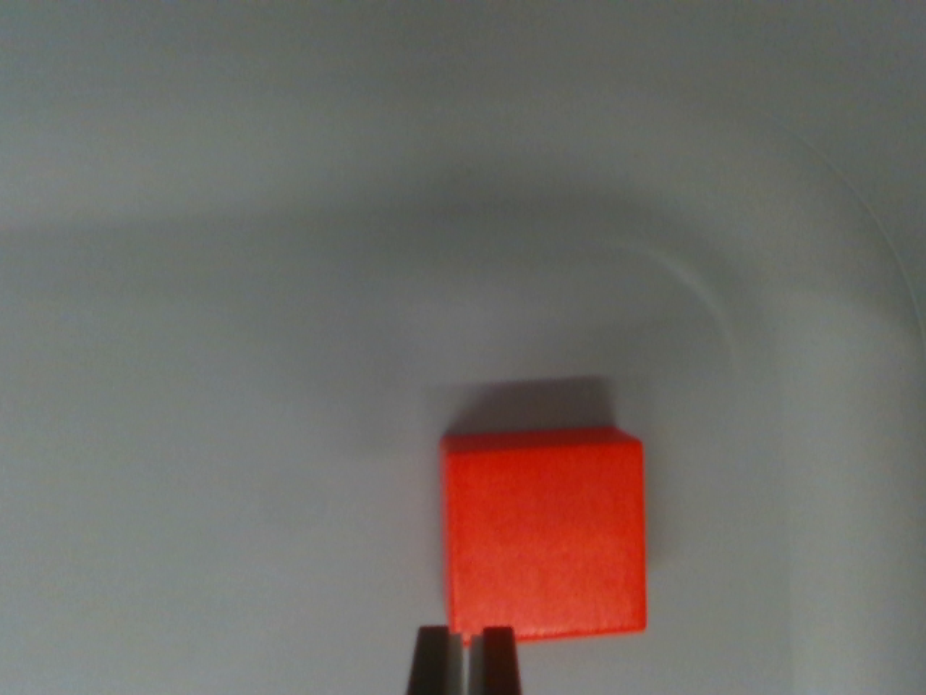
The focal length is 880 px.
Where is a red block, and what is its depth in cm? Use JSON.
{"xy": [544, 506], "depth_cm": 19.3}
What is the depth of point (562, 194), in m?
0.207
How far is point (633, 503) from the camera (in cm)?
19.6
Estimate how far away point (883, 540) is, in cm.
21.9
